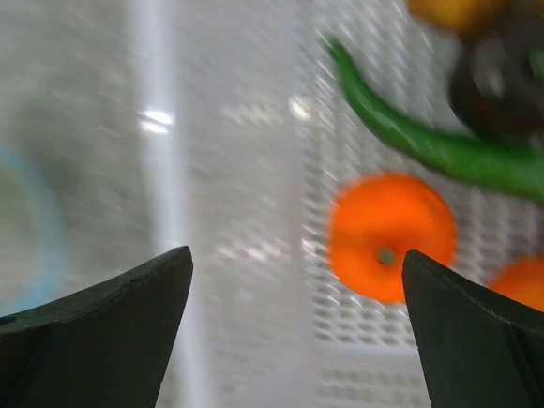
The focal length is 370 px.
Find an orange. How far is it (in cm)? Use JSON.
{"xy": [388, 215], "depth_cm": 18.9}
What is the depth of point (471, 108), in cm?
17.7
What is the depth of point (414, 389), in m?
0.241
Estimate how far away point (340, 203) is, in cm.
20.2
